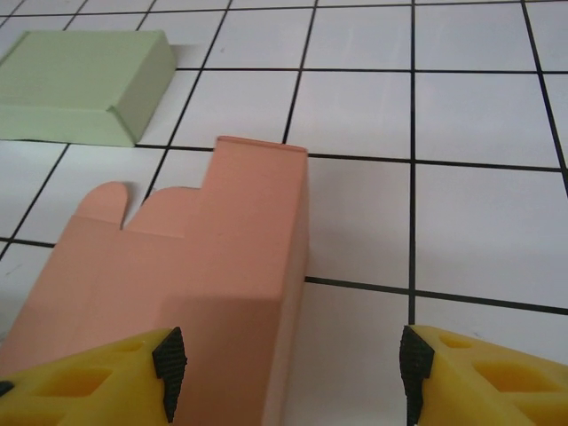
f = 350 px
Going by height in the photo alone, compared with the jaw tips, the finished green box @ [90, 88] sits higher.
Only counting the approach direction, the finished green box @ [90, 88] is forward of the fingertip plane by 9.3 in.
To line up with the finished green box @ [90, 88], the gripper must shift left.
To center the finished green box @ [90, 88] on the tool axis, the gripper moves 6.4 in to the left and 1.5 in up.
